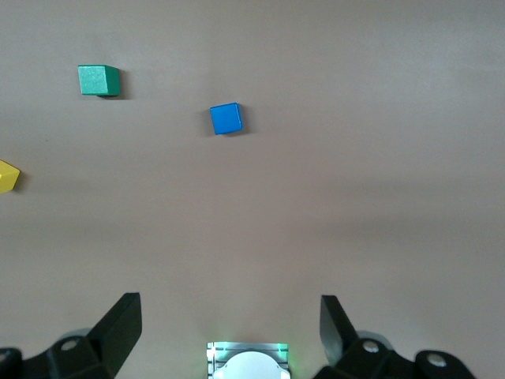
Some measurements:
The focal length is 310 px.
Q: need width of the small solid blue cube at (225, 114)
Answer in mm.
A: 52 mm.
Q: If you measured straight from the small solid blue cube at (225, 114) to the block at (99, 79) with a ruler, what would you get? Answer in mm.
A: 226 mm.
Q: Does the block at (99, 79) have a width larger than 120 mm? Write 1 for yes and 0 for no.
A: 0
